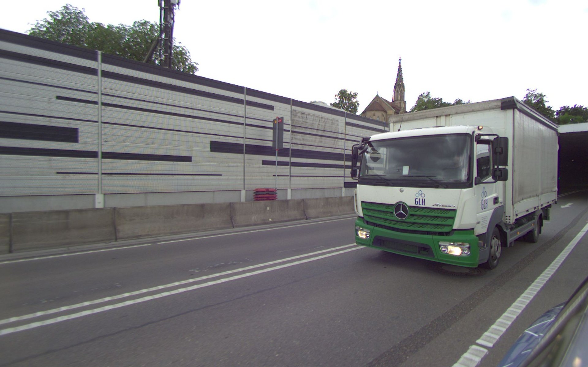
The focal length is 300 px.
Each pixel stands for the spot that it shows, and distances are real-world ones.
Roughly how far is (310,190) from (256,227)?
5.13 meters

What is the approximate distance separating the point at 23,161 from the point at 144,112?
331cm

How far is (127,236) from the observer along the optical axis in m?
8.05

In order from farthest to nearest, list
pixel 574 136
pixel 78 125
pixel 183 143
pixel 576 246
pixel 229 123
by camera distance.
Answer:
pixel 574 136 → pixel 229 123 → pixel 183 143 → pixel 78 125 → pixel 576 246

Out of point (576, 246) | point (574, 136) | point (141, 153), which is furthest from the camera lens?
point (574, 136)

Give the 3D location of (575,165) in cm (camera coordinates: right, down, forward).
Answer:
(5320, -264, 5663)

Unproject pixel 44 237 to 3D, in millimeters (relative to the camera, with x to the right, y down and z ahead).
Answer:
(-5626, 1275, 6971)

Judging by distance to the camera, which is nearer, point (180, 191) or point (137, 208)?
point (137, 208)

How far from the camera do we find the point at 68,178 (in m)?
8.47

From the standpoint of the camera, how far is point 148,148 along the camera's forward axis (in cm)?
980

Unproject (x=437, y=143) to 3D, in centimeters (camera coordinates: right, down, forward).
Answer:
(314, -75, 650)

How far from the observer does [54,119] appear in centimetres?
821

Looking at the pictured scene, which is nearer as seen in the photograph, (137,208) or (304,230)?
(137,208)

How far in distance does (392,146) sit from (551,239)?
5175 millimetres

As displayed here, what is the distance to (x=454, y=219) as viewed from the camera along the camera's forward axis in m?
4.86

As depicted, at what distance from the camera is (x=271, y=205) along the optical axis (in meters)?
11.5

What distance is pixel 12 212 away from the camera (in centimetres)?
775

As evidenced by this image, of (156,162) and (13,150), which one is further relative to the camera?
(156,162)

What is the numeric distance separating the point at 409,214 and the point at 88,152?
28.5ft

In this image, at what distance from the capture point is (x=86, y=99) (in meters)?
8.67

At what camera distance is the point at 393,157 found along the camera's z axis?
7016 millimetres

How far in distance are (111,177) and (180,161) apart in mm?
2190

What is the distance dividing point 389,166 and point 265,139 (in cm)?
687
